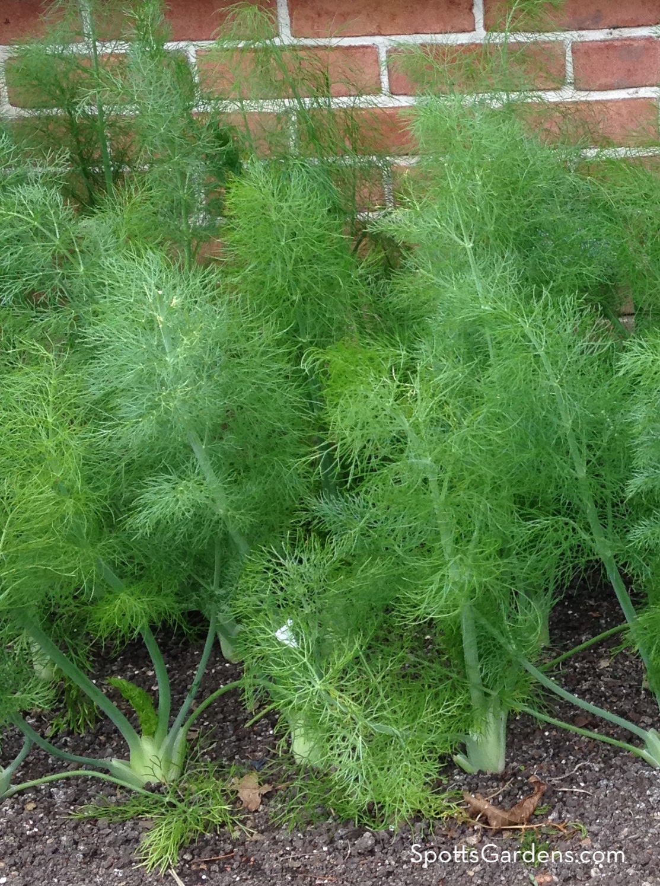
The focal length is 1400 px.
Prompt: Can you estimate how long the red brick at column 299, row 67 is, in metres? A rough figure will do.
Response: 0.19

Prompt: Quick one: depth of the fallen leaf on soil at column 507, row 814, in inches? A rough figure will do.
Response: 50

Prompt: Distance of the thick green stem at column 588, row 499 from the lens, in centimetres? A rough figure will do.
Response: 124

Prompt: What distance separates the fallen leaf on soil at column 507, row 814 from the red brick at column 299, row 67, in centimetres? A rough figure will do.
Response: 78

